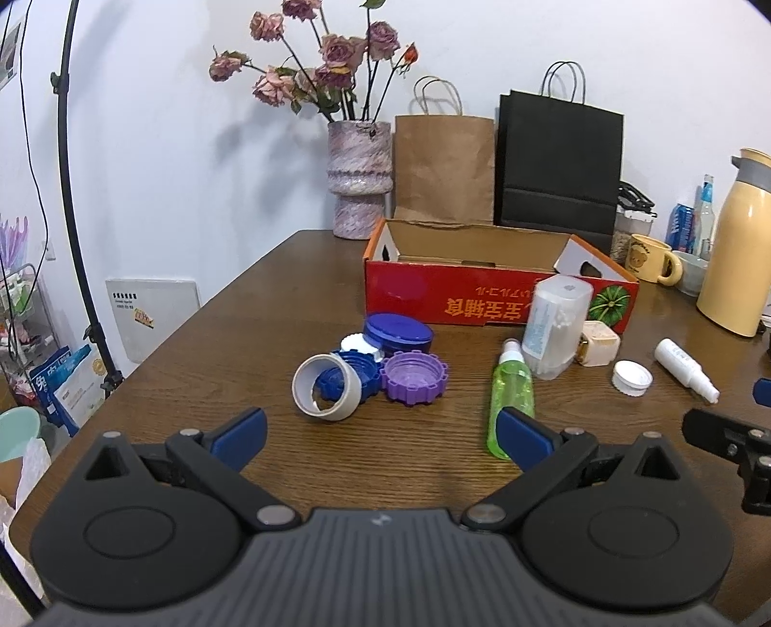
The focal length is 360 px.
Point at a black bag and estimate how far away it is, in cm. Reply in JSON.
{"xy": [559, 169], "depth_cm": 59.1}
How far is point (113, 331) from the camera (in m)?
1.07
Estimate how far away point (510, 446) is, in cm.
12.1
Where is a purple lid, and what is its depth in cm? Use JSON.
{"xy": [414, 375], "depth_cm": 28.4}
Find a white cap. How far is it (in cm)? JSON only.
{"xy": [631, 379], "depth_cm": 27.2}
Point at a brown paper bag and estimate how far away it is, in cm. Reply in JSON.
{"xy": [444, 169], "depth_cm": 66.6}
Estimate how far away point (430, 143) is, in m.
0.66
